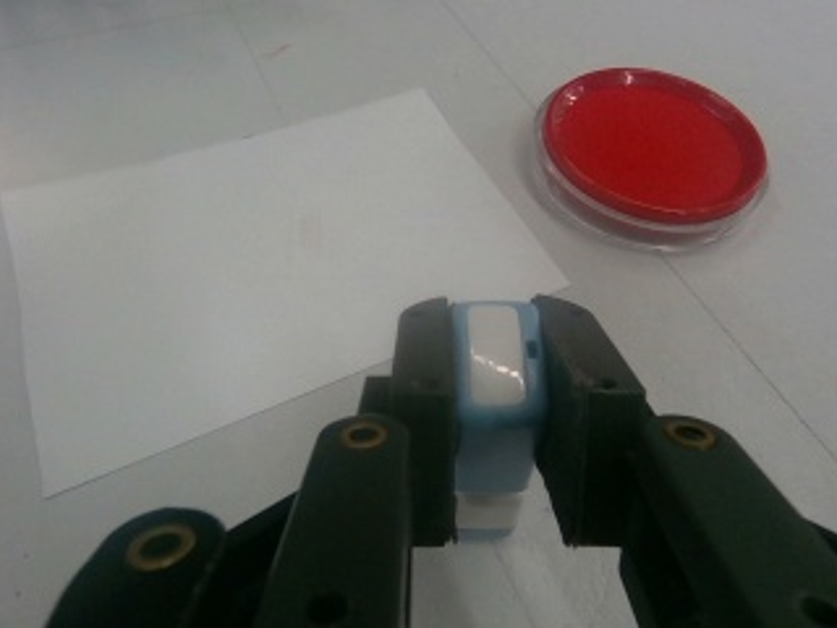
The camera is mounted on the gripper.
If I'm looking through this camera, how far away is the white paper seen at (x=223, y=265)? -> Approximately 172mm
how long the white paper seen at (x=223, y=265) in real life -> Approximately 149mm
